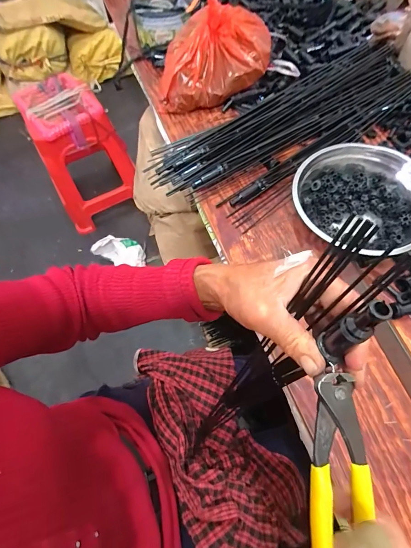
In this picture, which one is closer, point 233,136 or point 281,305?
point 281,305

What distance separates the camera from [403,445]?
0.370 metres

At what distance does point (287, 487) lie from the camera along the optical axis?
0.494m

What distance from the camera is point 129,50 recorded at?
888mm

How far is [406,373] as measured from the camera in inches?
16.46

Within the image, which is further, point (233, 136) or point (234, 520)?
point (233, 136)

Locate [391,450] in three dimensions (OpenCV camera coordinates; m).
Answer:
(0.236, 0.225, 0.369)

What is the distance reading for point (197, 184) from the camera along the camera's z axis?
0.592 m

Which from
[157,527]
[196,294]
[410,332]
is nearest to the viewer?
[196,294]

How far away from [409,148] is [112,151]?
110.4 cm

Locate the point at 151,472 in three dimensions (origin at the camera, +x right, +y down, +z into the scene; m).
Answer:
(-0.079, 0.291, 0.428)

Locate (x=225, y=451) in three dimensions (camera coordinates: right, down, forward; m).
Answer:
(0.036, 0.314, 0.515)

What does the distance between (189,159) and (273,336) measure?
47.1 centimetres

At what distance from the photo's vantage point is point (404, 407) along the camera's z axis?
0.388 metres

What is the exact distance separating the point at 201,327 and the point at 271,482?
74.6cm

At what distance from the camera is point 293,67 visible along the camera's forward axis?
698 mm

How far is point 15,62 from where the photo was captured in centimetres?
190.7

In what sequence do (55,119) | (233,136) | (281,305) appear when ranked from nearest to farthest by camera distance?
(281,305) < (233,136) < (55,119)

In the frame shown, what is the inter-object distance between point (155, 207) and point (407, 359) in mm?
899

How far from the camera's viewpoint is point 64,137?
1.178 meters

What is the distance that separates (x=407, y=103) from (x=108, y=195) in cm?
118.9

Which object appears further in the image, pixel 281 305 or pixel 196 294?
pixel 196 294

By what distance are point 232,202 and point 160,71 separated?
0.474 metres
